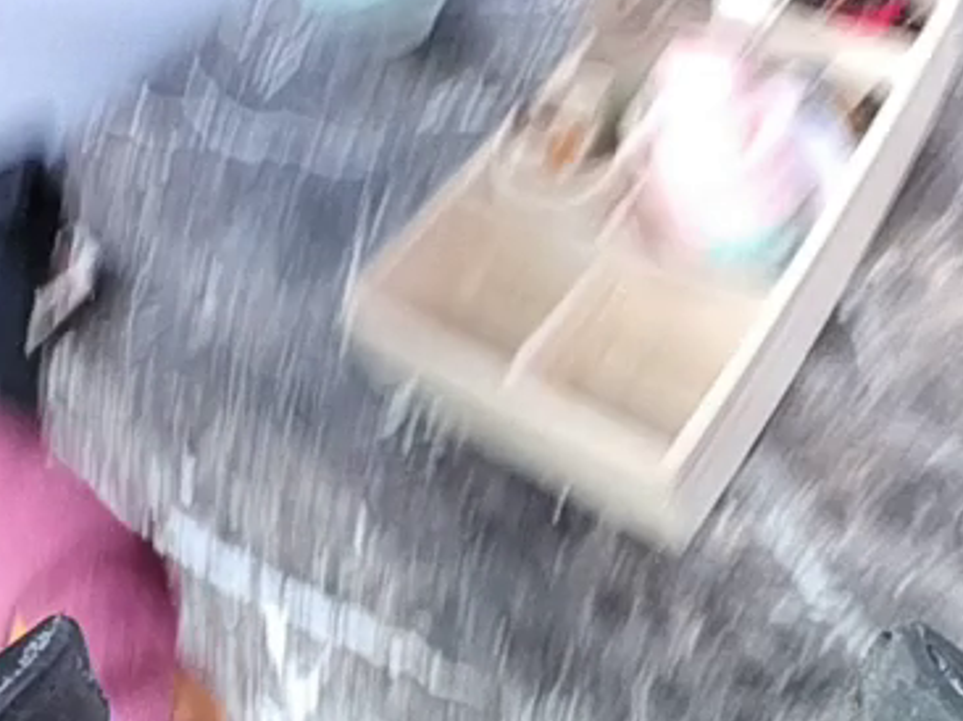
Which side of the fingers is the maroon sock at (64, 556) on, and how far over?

Left: 3.2 inches

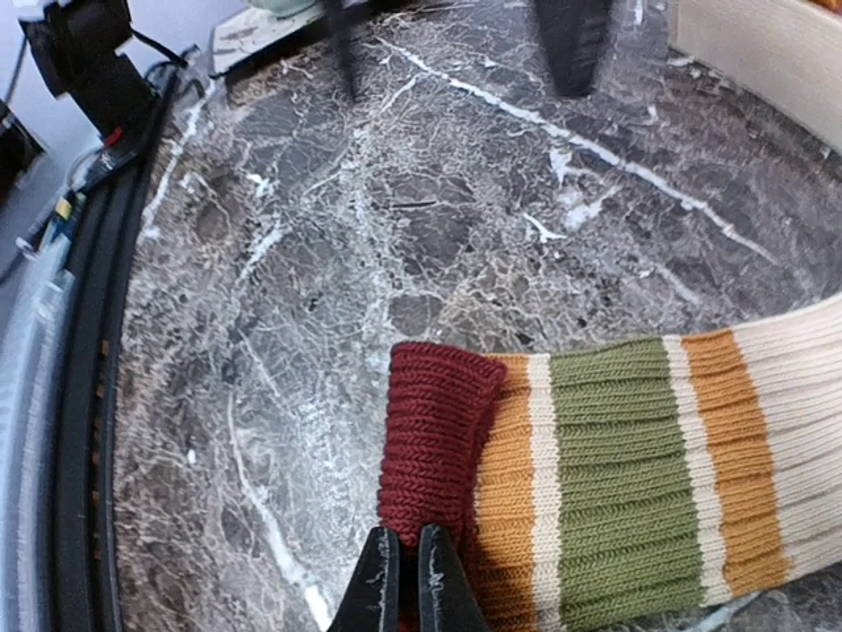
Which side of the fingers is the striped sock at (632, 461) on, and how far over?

Right: 2.0 inches

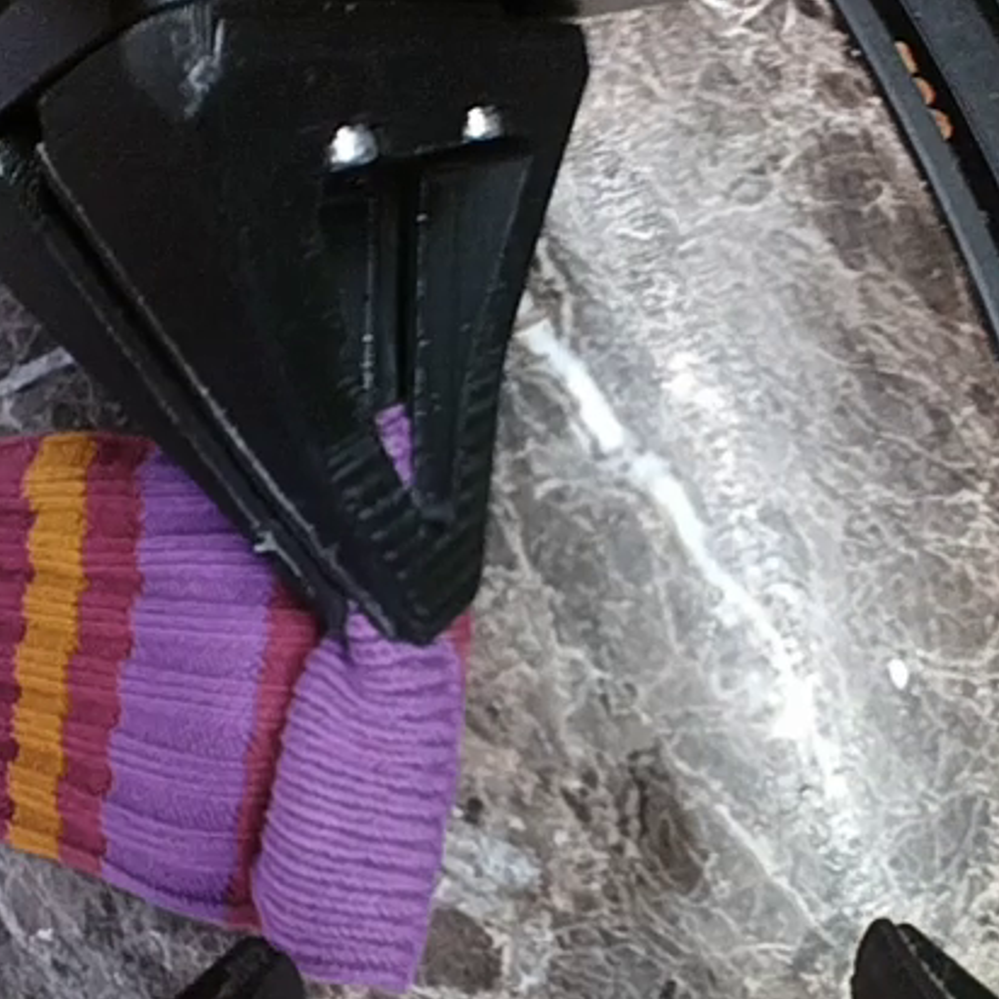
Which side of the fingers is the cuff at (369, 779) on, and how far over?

Left: 1.1 inches

